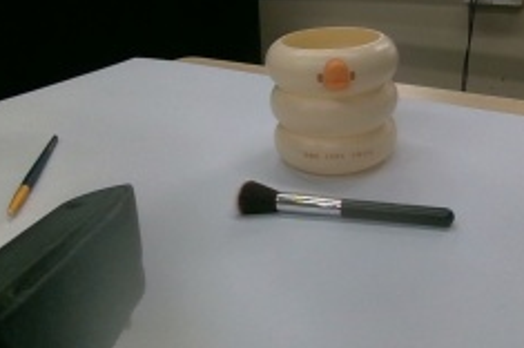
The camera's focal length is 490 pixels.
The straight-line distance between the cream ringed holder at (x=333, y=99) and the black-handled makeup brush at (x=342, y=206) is 79 millimeters.
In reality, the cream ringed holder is 97 millimeters wide.
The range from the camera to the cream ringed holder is 351 millimeters.
